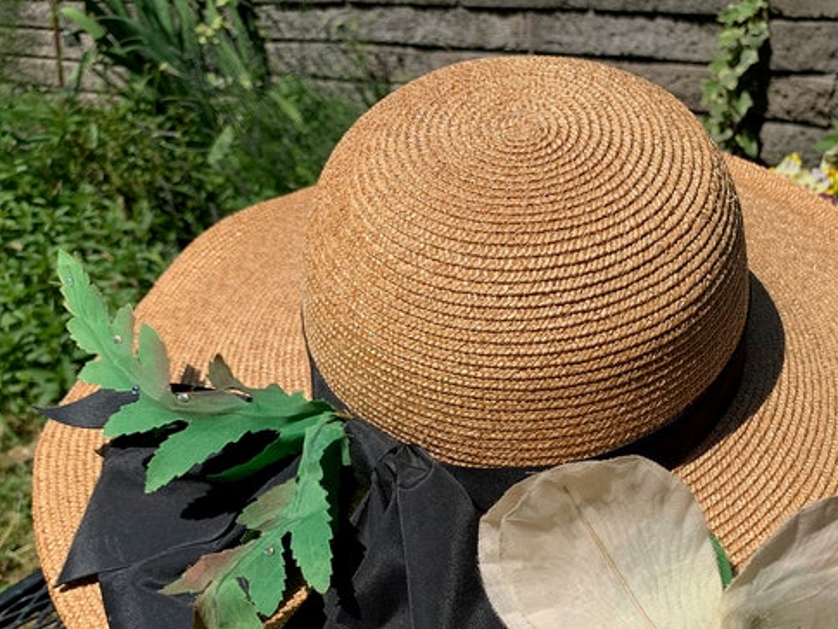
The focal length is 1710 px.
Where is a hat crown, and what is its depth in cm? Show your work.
Position in the image: (522, 261)
Endpoints: (304, 296), (740, 227)
Apparent size = sqrt((740 - 304)^2 + (296 - 227)^2) = 441 px
Physical size: about 16.7 cm
Distance from the camera = focal length * physical size / apparent size = 1710 * 16.7 / 441 = 64.8 cm
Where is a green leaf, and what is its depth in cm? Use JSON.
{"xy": [266, 517], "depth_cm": 65.5}
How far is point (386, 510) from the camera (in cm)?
65.5
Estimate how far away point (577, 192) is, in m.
0.639
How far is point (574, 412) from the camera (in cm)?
64.5
